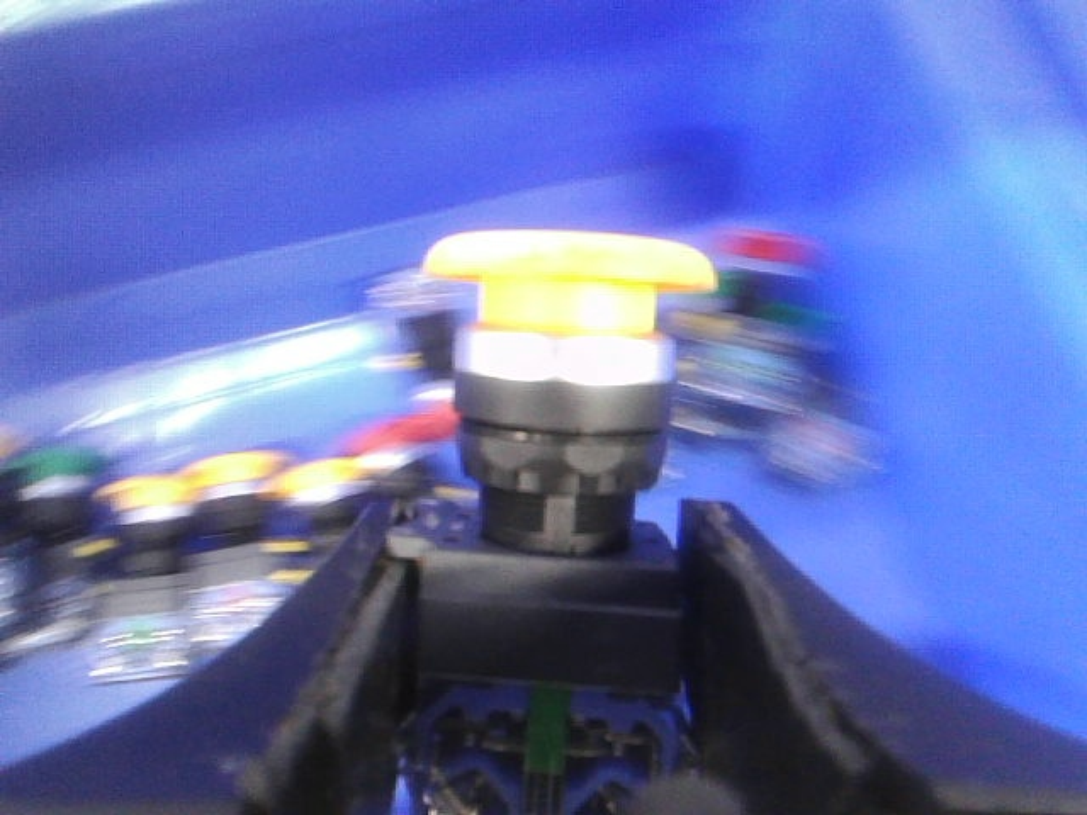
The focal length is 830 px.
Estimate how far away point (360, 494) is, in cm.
33.7
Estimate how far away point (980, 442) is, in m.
0.268
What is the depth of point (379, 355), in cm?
39.1
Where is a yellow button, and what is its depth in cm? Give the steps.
Location: (556, 281)
Endpoints: (455, 279), (713, 286)
Size in pixels = sqrt((713 - 455)^2 + (286 - 279)^2) = 258 px
Physical size: about 3.5 cm
Distance from the camera = focal length * physical size / size in pixels = 830 * 3.5 / 258 = 11.3 cm
